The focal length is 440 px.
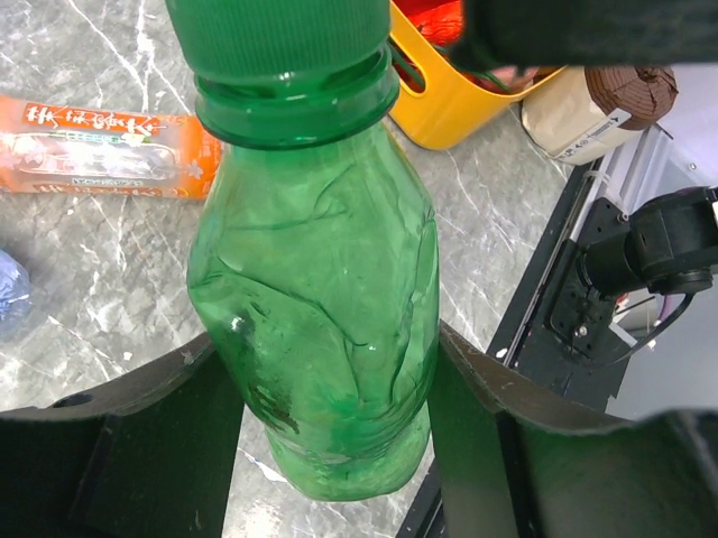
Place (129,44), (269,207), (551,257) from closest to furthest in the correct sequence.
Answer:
(269,207) → (129,44) → (551,257)

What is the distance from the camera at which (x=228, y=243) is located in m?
0.087

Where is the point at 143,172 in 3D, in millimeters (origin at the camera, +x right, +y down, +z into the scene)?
(-155, -72, 316)

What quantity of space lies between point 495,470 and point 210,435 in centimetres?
6.8

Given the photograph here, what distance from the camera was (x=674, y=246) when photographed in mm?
376

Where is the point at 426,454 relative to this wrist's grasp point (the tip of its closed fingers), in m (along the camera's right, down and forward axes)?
(0.067, 0.142, 0.234)

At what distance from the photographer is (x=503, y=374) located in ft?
0.305

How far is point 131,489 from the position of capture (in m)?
0.070

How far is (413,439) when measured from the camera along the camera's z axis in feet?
0.434

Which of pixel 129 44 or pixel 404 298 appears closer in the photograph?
pixel 404 298

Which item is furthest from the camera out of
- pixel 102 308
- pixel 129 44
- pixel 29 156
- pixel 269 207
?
pixel 129 44

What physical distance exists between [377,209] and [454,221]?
1.277 feet

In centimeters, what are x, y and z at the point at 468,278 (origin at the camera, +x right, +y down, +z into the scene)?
(11.3, 0.7, 44.7)

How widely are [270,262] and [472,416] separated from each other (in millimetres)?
51

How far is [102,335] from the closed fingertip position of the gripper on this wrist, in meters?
0.253

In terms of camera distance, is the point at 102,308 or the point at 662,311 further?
the point at 662,311

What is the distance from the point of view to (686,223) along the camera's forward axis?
37.1 cm

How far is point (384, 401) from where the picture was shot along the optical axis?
99 millimetres

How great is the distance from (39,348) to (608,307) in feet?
1.754

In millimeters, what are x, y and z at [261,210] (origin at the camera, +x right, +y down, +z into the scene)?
(-18, -12, 83)

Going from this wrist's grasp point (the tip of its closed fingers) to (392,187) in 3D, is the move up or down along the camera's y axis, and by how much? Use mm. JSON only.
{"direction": "up", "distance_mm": 35}

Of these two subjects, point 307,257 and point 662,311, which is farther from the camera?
point 662,311

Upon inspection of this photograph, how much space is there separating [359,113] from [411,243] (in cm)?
3.0

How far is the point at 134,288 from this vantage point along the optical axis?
339mm

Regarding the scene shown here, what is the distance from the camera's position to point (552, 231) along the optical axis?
19.93 inches

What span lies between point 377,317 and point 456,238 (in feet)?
1.251

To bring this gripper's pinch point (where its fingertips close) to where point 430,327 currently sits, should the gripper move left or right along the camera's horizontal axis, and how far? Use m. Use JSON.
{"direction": "right", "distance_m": 0.023}
